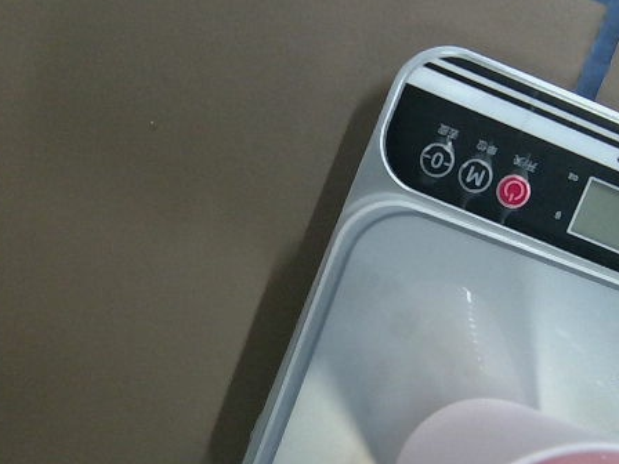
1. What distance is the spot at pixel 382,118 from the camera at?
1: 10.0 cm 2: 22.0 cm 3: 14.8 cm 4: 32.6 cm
2
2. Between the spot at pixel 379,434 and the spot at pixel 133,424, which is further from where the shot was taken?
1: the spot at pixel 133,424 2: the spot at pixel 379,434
1
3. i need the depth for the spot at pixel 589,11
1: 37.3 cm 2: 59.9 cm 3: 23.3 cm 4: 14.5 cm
3
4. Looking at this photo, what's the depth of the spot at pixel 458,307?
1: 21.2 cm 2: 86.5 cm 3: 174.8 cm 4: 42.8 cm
1
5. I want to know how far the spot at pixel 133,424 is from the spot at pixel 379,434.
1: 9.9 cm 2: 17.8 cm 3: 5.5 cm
1
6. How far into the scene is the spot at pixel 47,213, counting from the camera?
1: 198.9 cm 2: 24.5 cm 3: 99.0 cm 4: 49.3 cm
2
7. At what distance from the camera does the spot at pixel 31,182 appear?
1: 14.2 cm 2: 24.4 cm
2
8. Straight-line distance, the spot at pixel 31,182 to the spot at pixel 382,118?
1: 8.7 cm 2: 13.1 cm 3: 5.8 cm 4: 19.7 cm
2
